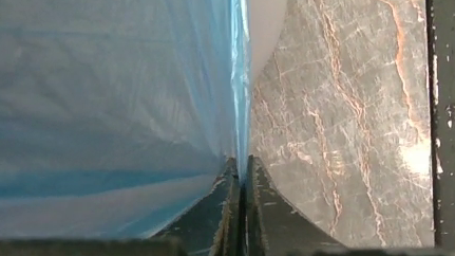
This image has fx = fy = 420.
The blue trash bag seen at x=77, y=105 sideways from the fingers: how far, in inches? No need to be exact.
4 in left
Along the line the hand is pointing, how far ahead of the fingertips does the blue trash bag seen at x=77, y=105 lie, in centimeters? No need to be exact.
10 cm
